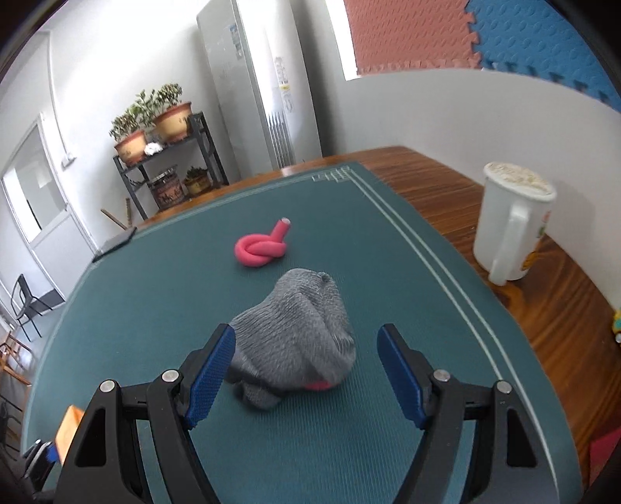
Please compare the surface at column 380, row 94 and the surface at column 462, row 97 and say which is nearer to the camera.
A: the surface at column 462, row 97
B: the surface at column 380, row 94
Answer: A
What's the additional depth of the surface at column 193, row 149 compared with the surface at column 247, row 278?
A: 74.3 centimeters
B: 108.8 centimeters
Answer: B
Farther one, the surface at column 262, row 158 or the surface at column 345, row 77?
A: the surface at column 345, row 77
B: the surface at column 262, row 158
Answer: B
The surface at column 283, row 128: less than 200 centimeters from camera?
A: No
B: Yes
Answer: B
